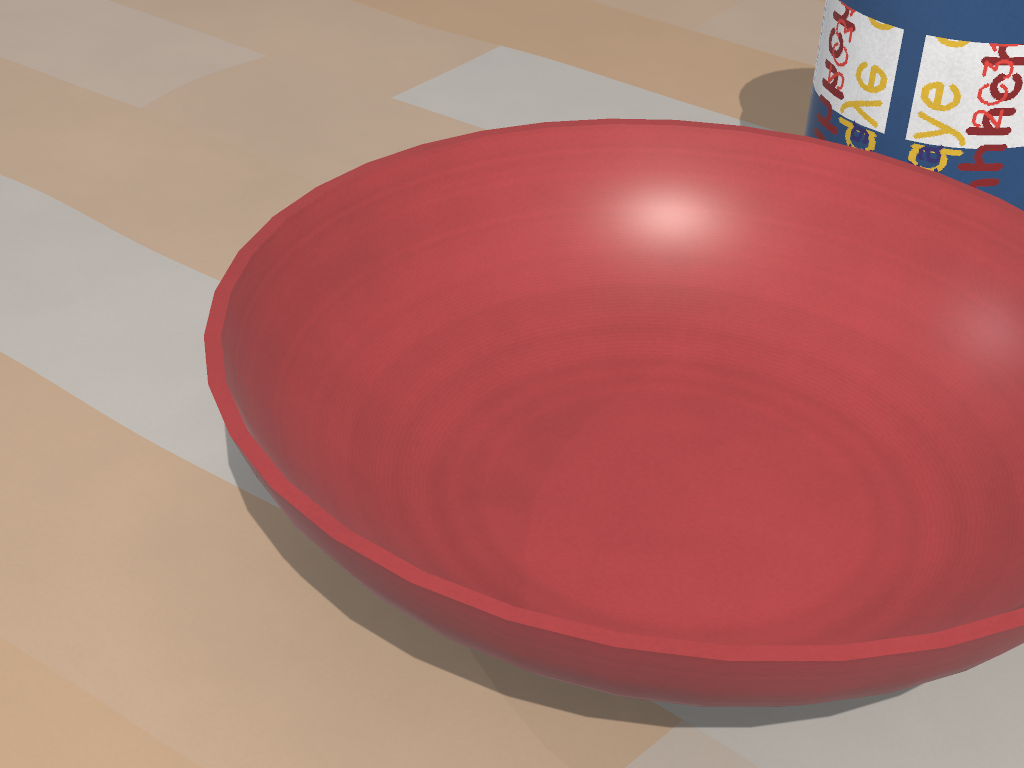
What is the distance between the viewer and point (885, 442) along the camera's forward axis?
1.037 ft

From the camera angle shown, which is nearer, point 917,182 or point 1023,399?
point 1023,399

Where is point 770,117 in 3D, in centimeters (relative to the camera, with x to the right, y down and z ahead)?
(7.9, -8.2, 46.5)

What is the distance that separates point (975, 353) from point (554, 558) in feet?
0.337

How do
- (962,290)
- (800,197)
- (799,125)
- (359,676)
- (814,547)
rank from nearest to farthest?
(359,676)
(814,547)
(962,290)
(800,197)
(799,125)

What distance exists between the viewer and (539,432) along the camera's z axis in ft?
1.039

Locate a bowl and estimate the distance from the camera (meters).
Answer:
(649, 404), 0.327 meters

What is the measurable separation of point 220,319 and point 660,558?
9.2 cm

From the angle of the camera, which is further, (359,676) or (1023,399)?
(1023,399)

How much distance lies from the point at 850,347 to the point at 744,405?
0.028 m

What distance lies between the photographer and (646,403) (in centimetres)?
32.7

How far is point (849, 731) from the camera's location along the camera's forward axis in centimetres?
25.6

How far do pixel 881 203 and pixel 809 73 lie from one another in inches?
6.67

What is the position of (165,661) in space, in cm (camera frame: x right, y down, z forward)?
(-6.0, 4.8, 26.3)

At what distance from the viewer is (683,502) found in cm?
29.9

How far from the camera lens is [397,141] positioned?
44.1 cm

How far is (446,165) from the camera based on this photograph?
0.337 m

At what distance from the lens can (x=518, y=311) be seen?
33.9 centimetres
